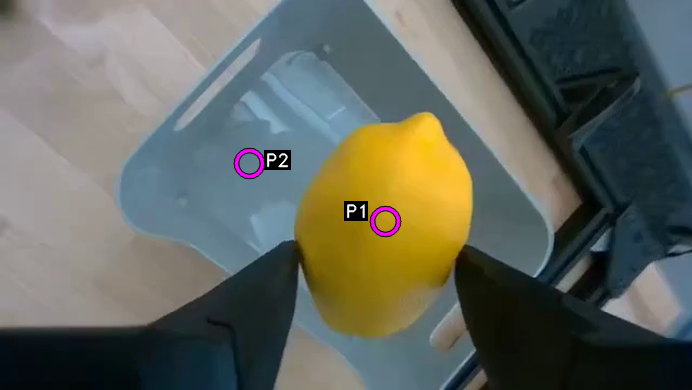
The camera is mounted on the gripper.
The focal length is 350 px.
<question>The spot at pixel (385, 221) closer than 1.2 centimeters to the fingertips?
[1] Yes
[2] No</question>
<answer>2</answer>
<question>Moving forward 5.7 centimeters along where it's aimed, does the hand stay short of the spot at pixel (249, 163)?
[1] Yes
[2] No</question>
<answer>1</answer>
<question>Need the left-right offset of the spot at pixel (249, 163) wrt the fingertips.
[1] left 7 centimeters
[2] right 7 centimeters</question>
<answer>1</answer>
